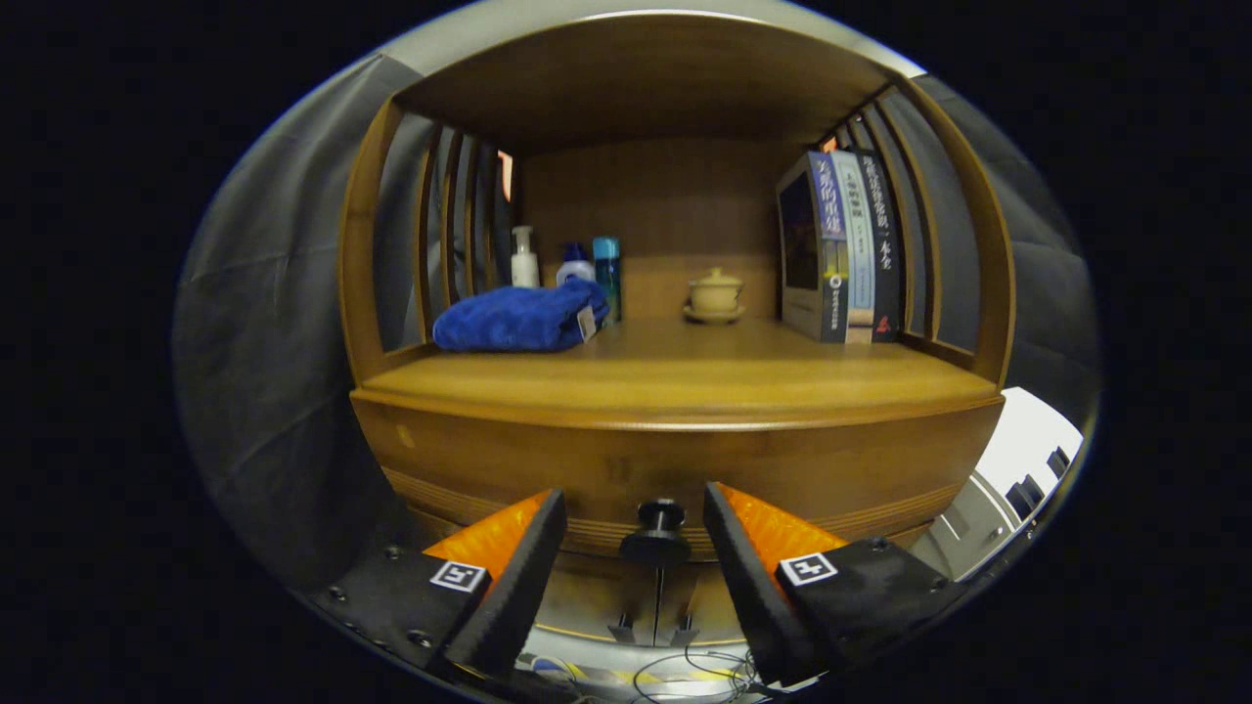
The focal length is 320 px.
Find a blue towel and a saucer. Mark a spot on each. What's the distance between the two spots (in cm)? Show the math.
Blue towel: pixel (511, 319), depth ≈ 28.2 cm
Saucer: pixel (724, 316), depth ≈ 39.5 cm
Offset across the image ≈ 23.1 cm
Depth offset = 39.5 - 28.2 = 11.3 cm
Distance = √(offset across the image² + depth offset²) = √(23.1² + 11.3²) = 25.7 cm
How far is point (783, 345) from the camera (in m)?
0.286
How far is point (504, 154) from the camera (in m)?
0.432
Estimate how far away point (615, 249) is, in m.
0.450
